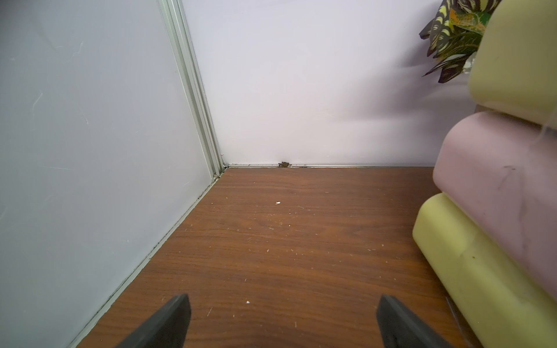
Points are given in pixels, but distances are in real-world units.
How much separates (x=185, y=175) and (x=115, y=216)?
0.523 ft

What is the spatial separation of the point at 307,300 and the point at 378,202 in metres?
0.207

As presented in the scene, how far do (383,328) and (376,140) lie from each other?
43.1 cm

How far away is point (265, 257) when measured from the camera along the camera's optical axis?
265 millimetres

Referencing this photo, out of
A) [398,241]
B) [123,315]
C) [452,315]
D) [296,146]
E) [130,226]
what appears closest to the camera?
[452,315]

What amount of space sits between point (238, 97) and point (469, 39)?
0.391 meters

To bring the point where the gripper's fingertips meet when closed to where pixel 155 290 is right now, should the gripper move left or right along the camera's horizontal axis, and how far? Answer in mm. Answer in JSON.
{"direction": "left", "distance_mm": 153}

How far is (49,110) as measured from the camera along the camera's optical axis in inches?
8.62

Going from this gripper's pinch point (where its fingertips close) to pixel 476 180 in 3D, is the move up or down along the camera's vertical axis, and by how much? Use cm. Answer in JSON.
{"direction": "up", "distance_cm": 5.7}

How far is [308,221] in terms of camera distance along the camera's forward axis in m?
0.313

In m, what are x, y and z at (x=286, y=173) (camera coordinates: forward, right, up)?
(0.455, 0.017, 0.033)

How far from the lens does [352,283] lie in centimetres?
22.3

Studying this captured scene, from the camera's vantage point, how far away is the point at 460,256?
0.167 meters

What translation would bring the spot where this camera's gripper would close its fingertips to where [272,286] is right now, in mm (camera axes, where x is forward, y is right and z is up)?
(135, -8, -56)

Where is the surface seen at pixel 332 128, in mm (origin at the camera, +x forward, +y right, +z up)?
(448, 123, 131)

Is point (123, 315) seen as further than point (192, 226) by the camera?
No

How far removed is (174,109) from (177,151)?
0.261 feet

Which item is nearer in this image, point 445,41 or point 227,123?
point 445,41

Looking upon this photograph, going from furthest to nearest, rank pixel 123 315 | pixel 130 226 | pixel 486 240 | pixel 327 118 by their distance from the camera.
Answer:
pixel 327 118 > pixel 130 226 > pixel 123 315 > pixel 486 240

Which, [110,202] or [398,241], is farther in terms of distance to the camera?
[110,202]

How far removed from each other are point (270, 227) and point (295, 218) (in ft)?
0.141

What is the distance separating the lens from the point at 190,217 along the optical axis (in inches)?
14.11

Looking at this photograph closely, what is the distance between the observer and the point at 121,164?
0.300 meters

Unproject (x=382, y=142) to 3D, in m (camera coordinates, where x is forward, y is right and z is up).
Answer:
(0.442, 0.234, 0.099)

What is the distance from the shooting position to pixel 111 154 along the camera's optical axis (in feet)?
0.934

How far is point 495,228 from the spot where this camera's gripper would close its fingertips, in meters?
0.155

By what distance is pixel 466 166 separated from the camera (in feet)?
0.506
